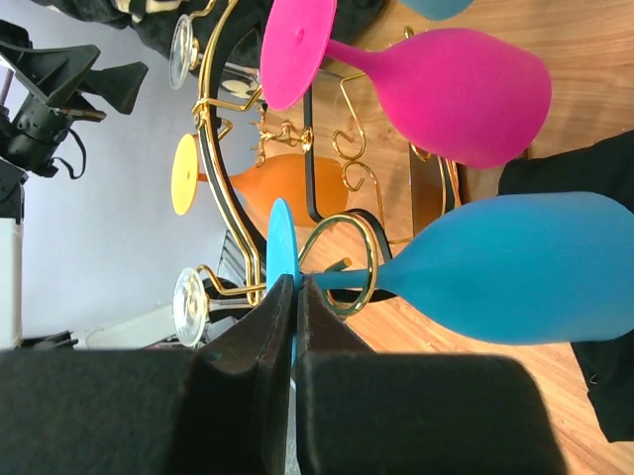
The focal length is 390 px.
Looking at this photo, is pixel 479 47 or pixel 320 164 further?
pixel 320 164

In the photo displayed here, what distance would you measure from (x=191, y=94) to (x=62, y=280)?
49.2 cm

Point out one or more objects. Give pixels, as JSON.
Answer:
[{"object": "blue wine glass", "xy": [504, 266]}, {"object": "pink glass", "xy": [446, 88]}]

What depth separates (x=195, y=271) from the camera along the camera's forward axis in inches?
13.32

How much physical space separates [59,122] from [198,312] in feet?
1.184

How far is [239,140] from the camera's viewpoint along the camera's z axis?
92.0cm

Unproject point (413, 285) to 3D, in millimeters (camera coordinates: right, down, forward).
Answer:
(44, 23, 172)

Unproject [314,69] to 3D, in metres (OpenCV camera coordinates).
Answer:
(0.000, -0.078, 0.181)

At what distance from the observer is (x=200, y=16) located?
372 mm

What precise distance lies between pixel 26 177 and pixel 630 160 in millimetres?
655

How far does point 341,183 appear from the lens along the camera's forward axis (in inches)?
17.89

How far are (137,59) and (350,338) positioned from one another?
2.786 ft

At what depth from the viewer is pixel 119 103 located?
0.533m

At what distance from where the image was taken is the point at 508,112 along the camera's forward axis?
245 mm

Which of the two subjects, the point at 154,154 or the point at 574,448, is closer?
the point at 574,448

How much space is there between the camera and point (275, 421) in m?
0.067

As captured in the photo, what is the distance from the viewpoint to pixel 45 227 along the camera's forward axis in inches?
30.62

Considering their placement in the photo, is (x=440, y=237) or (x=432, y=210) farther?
(x=432, y=210)
